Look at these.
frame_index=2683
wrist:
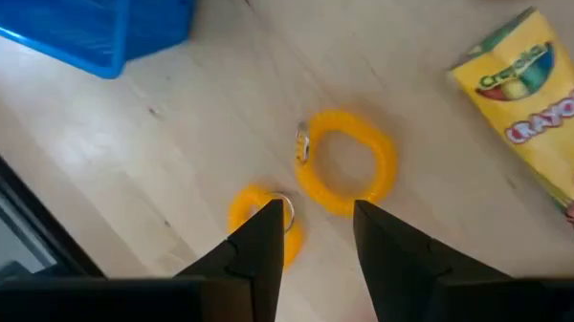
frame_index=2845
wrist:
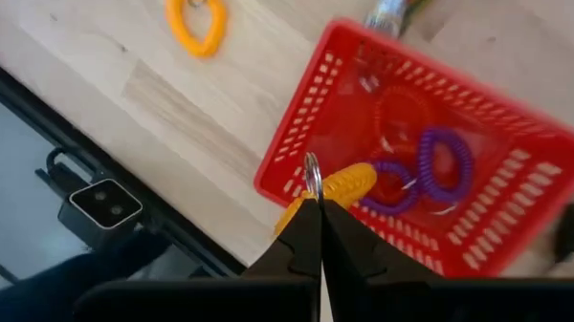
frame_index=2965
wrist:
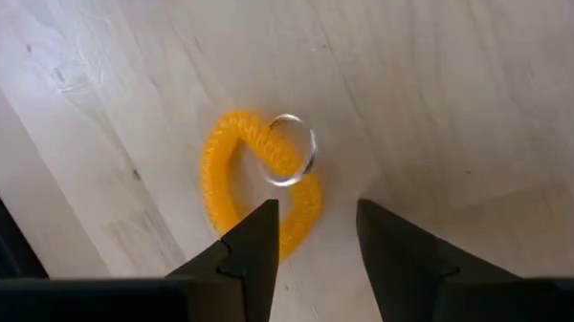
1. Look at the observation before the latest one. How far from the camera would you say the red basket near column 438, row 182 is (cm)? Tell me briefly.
Roughly 21.8 centimeters.
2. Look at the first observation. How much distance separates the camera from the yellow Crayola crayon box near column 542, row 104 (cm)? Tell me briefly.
10.7 centimeters, roughly.
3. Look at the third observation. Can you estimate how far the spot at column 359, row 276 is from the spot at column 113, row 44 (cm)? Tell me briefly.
I'd say 12.1 centimeters.
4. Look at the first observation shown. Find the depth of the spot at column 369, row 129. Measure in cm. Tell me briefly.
I'd estimate 14.7 centimeters.
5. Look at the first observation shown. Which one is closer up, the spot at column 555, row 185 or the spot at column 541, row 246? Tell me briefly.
It's the spot at column 555, row 185.
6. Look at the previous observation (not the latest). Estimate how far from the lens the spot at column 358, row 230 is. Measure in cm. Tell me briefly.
About 8.0 centimeters from the camera.
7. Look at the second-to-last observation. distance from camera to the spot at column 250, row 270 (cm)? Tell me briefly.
Its depth is about 6.2 centimeters.
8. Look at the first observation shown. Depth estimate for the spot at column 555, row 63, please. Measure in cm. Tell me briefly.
It's 10.4 centimeters away.
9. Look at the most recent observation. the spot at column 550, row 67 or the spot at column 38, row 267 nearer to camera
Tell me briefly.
The spot at column 550, row 67, by the look of it.
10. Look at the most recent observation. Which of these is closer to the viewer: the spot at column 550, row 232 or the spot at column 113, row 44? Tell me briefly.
The spot at column 550, row 232 is closer to the camera.
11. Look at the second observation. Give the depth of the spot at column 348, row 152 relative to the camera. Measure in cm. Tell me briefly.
Roughly 23.0 centimeters from the viewpoint.
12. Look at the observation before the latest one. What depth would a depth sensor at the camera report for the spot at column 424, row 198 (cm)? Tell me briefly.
22.0 centimeters, roughly.
